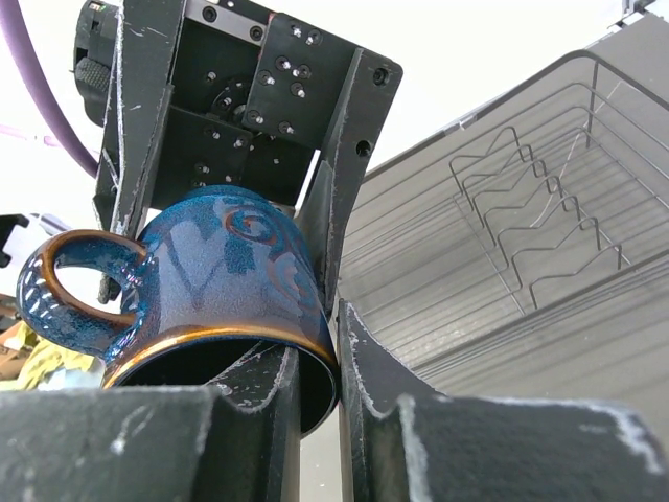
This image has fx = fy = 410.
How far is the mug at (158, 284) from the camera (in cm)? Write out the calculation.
Actual size ≈ 8.2 cm
Endpoints: (31, 255), (326, 323)
Size in pixels = sqrt((326 - 31)^2 + (323 - 255)^2) = 303 px
Depth = focal length * actual size / size in pixels = 410 * 8.2 / 303 = 11.1 cm
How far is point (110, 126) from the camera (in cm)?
16.8
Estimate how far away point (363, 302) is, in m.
0.55
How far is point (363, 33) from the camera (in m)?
0.58
